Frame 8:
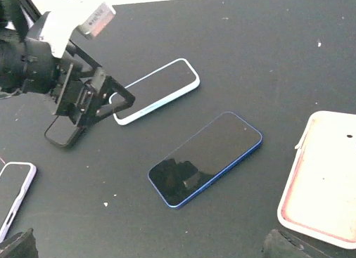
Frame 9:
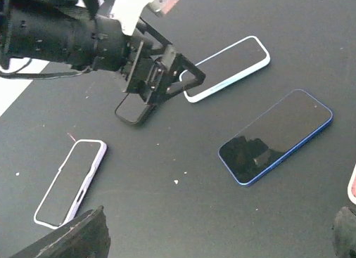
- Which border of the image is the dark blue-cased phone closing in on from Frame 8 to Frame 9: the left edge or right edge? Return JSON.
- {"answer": "right edge"}
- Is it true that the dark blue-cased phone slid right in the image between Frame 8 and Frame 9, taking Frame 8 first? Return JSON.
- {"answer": "yes"}
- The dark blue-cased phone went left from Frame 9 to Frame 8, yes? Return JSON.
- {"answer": "yes"}
